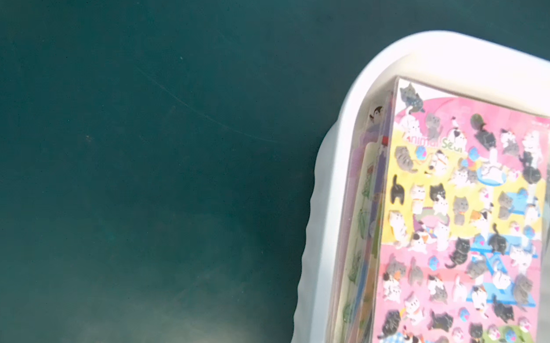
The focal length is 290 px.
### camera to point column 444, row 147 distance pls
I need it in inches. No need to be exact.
6 inches

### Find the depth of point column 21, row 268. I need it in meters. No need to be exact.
0.15 meters

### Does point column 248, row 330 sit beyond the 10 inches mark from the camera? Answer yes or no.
no

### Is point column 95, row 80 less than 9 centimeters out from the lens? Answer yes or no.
no

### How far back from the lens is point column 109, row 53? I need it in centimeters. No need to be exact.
16 centimeters

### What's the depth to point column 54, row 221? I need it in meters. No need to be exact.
0.15 meters

